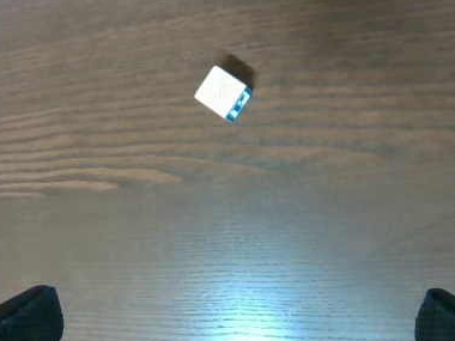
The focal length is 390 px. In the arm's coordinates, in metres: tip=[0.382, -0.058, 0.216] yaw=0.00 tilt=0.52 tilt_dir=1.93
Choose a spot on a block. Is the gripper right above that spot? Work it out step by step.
Block: at (223, 93)
Going straight down, the gripper lands at: (287, 221)
Gap right in the image: about -0.047 m
Gap up in the image: about 0.098 m
Image right, in the arm's axes = (cos(yaw), sin(yaw)) = (cos(0.00), sin(0.00)) = (1.000, 0.000)
Image up, in the arm's axes = (-sin(yaw), cos(yaw)) = (0.000, 1.000)
Move = gap right * image right + gap up * image up = -0.047 * (1.000, 0.000) + 0.098 * (0.000, 1.000) = (-0.047, 0.098) m
New position = tip + move = (0.382, -0.058) + (-0.047, 0.098) = (0.335, 0.040) m
Distance to move = sqrt((-0.047)^2 + 0.098^2) = 0.109 m
Lined up (within 0.02 m)? 0.109 >= 0.02, so no
